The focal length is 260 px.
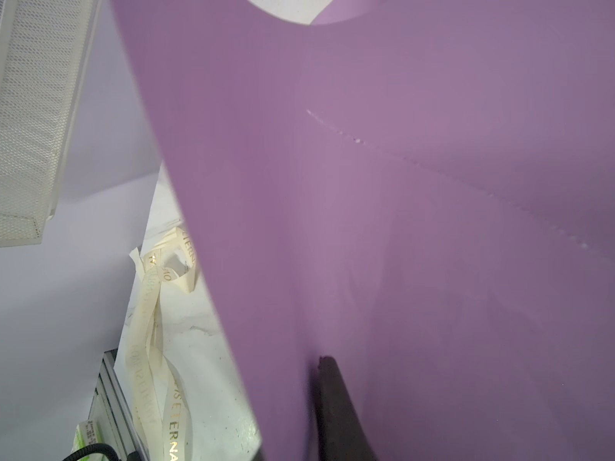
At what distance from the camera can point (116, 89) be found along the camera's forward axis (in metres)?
0.41

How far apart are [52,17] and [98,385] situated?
22.33 inches

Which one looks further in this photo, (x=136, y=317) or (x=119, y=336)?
(x=119, y=336)

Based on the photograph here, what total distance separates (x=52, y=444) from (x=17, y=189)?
0.52 meters

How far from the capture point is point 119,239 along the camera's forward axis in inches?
18.92

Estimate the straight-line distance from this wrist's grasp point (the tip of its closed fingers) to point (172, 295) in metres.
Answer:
0.33

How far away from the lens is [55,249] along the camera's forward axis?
425 mm

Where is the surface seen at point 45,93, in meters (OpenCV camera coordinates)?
(-0.277, -0.137, 0.274)

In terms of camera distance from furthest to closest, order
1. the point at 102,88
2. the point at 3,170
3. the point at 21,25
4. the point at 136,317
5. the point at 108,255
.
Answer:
the point at 108,255 > the point at 102,88 > the point at 136,317 > the point at 3,170 > the point at 21,25

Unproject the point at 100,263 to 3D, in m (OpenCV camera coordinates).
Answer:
(-0.372, 0.055, 0.473)

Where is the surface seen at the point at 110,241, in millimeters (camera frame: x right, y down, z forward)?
(-355, 17, 471)

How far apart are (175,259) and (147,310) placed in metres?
0.09

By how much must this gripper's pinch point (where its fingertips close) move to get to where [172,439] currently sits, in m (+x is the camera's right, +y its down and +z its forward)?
(-0.147, 0.166, 0.195)

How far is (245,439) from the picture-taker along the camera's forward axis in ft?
0.80

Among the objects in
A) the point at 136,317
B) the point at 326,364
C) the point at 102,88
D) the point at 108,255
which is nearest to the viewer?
the point at 326,364

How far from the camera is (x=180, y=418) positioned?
299 millimetres

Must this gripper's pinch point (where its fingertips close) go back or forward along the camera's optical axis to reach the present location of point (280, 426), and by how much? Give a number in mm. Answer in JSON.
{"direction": "back", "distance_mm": 31}

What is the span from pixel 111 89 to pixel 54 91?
0.494 ft

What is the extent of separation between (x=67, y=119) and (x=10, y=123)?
5.7cm

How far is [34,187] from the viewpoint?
0.29 meters

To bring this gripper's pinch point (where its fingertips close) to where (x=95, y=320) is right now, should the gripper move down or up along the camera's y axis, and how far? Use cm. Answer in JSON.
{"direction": "down", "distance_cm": 10.9}

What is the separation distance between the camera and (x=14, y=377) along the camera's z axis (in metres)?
0.44

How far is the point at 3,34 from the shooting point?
228mm

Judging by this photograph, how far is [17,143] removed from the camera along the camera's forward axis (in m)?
0.26

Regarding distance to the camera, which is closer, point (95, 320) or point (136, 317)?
point (136, 317)

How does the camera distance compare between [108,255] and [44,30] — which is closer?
[44,30]

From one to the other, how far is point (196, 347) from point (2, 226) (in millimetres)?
231
